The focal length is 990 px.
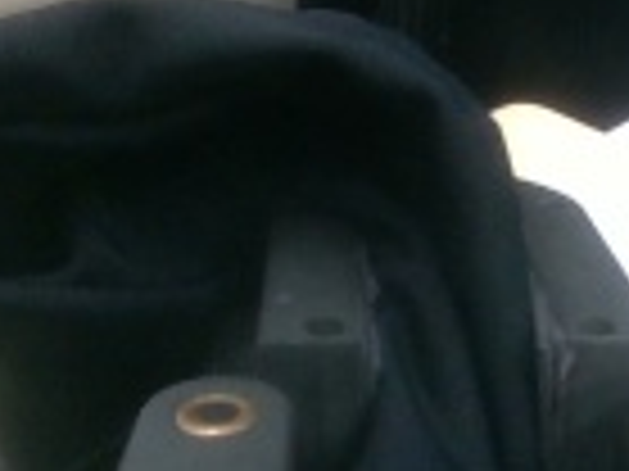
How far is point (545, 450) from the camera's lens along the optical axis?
8.1 cm

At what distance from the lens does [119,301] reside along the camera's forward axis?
0.111 meters

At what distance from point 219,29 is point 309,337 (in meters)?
0.040

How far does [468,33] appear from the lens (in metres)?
1.484

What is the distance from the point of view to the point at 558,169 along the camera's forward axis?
26.69 inches

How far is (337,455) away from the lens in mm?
78

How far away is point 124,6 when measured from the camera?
10.8cm

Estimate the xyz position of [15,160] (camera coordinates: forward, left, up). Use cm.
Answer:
(11.5, 3.5, 0.9)

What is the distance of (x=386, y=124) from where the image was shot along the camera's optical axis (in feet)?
0.337

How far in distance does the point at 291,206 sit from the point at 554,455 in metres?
0.040

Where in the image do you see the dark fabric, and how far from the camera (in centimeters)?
(142, 219), 11.4 centimeters

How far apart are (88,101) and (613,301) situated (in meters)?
0.060

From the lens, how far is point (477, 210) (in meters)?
0.095

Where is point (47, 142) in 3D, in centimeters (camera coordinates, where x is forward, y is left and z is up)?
(11.1, 3.0, 1.1)

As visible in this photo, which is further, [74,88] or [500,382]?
[74,88]

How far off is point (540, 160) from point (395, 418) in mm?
649

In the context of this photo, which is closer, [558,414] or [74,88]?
[558,414]
